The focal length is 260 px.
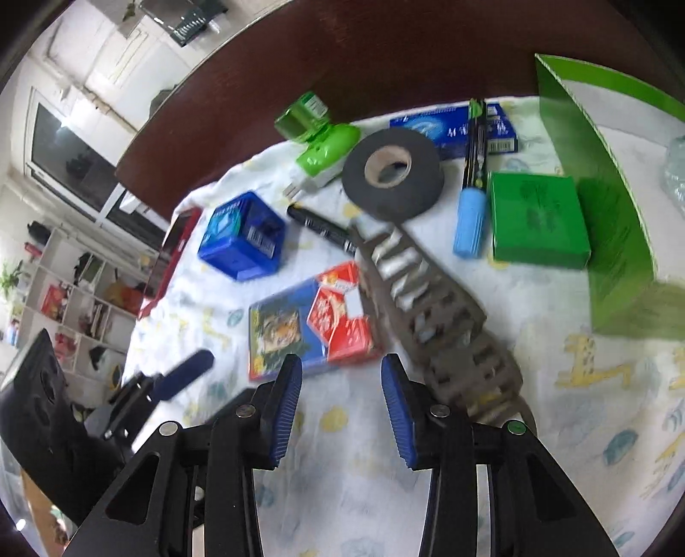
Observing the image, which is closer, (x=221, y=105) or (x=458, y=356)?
(x=458, y=356)

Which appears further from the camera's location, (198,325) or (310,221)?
(198,325)

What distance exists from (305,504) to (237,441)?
0.108 meters

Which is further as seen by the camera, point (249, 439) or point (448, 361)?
point (448, 361)

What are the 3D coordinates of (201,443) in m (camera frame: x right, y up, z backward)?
(-0.043, -0.046, -0.063)

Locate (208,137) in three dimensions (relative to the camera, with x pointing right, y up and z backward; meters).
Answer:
(-0.163, 0.189, -0.252)

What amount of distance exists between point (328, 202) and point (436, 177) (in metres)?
0.100

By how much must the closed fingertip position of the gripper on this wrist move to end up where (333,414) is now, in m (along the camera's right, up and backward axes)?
(-0.006, -0.034, -0.013)

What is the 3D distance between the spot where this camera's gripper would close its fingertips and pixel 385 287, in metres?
0.045

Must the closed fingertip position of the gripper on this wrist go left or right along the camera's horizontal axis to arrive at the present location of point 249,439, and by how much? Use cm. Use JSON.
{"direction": "left", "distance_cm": 2.8}

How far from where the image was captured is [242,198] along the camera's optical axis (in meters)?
0.193

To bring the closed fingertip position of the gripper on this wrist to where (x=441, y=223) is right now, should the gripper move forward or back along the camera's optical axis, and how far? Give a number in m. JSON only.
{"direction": "forward", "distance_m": 0.034}

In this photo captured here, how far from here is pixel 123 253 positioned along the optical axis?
156.0cm

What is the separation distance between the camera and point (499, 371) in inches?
3.74

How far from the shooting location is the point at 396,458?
0.383 feet

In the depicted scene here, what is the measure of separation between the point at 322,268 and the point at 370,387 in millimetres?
94

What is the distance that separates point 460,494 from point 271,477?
14.1 centimetres

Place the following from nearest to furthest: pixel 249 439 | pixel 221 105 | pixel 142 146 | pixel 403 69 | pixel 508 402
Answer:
pixel 249 439
pixel 508 402
pixel 403 69
pixel 221 105
pixel 142 146

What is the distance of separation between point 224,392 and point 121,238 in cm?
213.0

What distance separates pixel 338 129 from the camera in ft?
0.643

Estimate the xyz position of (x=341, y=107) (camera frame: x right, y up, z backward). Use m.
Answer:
(0.000, 0.180, -0.211)

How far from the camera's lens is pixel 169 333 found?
0.873ft

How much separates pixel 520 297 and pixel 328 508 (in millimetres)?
162

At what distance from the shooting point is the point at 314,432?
0.142 metres

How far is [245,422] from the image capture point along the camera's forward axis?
6.9 centimetres

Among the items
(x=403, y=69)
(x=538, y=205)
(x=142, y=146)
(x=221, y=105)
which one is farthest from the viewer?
(x=142, y=146)

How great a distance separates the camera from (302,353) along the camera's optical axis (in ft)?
0.492
